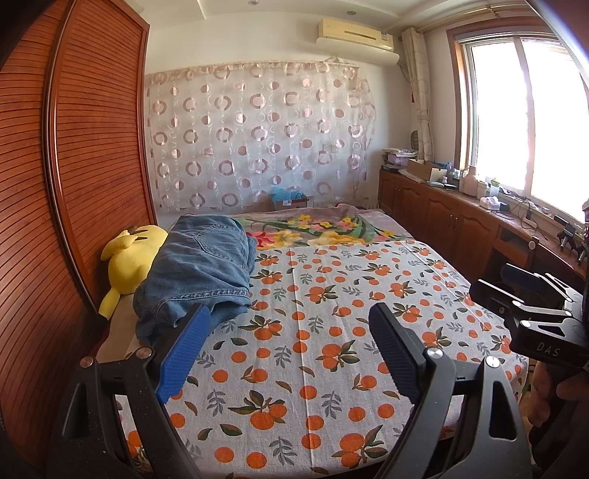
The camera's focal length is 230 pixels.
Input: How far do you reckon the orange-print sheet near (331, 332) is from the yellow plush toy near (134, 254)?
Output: 0.664 metres
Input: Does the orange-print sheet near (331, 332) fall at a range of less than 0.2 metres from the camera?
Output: no
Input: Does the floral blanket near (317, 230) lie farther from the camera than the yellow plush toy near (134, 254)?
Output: yes
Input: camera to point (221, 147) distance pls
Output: 1.851 metres
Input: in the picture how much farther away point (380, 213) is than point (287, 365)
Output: 1.262 metres
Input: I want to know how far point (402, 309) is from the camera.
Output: 0.344 metres
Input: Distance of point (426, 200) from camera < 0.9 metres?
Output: no
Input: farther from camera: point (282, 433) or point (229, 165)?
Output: point (229, 165)
